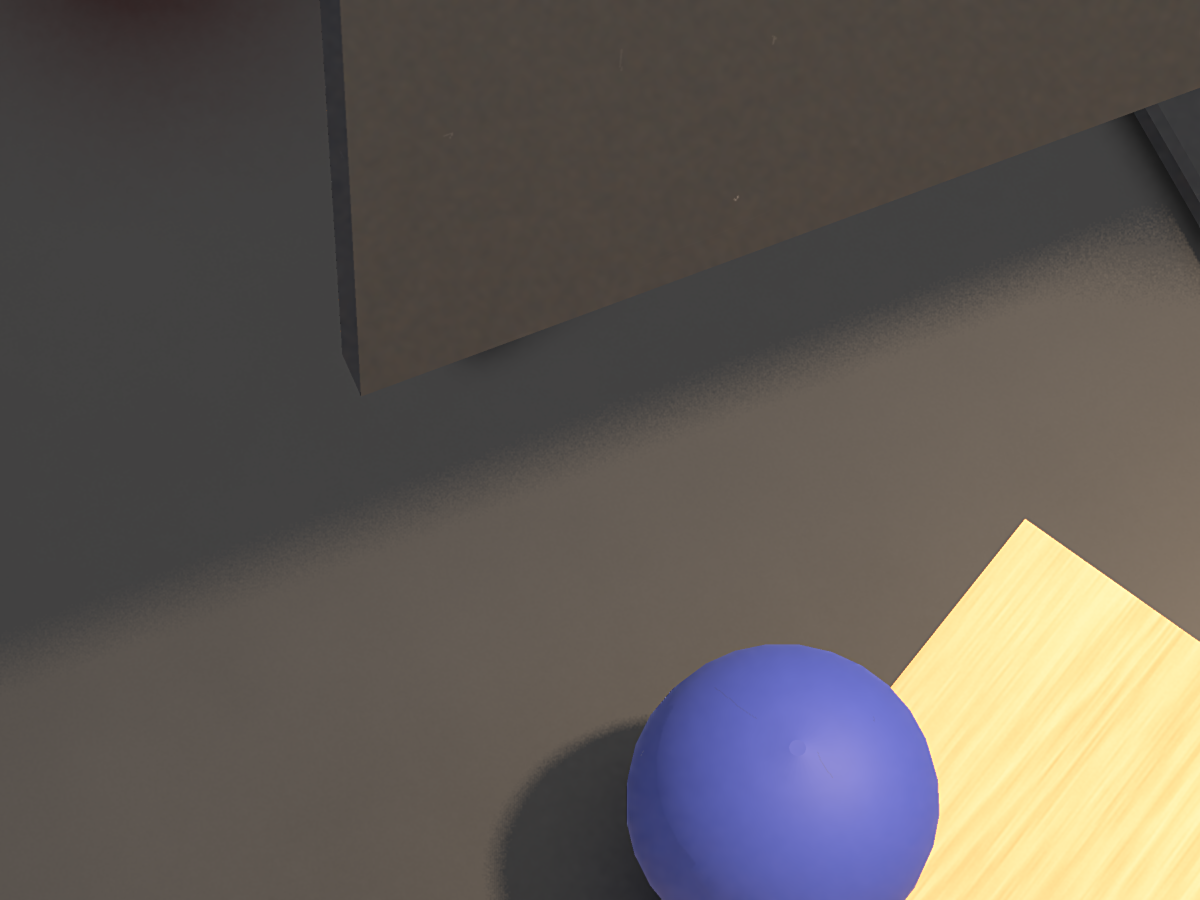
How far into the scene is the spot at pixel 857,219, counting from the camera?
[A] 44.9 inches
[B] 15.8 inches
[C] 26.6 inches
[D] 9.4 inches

C

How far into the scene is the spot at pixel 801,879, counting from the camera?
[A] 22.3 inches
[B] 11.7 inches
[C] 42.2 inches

A

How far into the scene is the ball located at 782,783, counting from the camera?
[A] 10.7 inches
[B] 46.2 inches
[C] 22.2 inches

C

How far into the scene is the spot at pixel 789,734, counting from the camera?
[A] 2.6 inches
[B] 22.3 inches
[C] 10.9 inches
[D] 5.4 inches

B

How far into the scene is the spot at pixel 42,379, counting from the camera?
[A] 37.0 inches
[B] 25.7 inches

B

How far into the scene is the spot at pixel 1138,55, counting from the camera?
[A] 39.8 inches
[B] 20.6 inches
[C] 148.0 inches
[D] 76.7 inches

B

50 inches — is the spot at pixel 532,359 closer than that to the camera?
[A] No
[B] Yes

B

